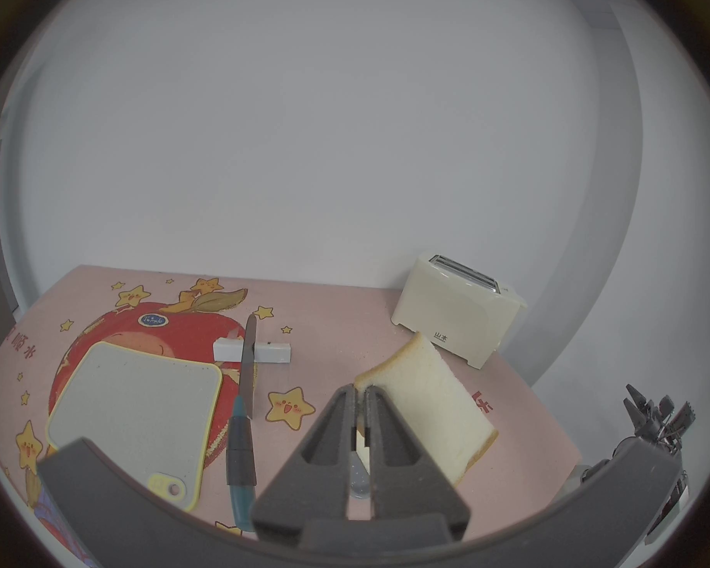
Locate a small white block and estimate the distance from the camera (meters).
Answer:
(262,351), 0.279 meters

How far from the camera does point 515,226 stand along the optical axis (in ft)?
2.099

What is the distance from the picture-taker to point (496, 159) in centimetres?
48.9

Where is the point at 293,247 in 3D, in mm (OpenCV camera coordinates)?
(-149, -88, 479)

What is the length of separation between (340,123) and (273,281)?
404 mm

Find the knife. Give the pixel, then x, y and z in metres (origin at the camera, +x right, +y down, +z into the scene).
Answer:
[242,423], at (-0.104, 0.128, 0.148)

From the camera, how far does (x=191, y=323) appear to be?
30.3cm

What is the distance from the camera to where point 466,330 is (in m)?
0.364

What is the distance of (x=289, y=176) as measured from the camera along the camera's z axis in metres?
0.398

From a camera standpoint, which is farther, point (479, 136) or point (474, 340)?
point (479, 136)

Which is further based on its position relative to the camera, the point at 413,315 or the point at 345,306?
the point at 345,306

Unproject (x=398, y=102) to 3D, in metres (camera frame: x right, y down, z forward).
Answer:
(0.099, -0.417, 0.368)

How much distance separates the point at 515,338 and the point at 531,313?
0.689 ft

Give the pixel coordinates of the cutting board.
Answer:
[138, 407]

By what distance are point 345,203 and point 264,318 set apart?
1.018 feet

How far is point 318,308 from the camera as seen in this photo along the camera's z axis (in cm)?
44.5

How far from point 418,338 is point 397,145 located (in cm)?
48.4

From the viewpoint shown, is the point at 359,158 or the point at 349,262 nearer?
the point at 359,158

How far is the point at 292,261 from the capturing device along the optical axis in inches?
19.52

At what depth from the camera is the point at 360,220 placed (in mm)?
489
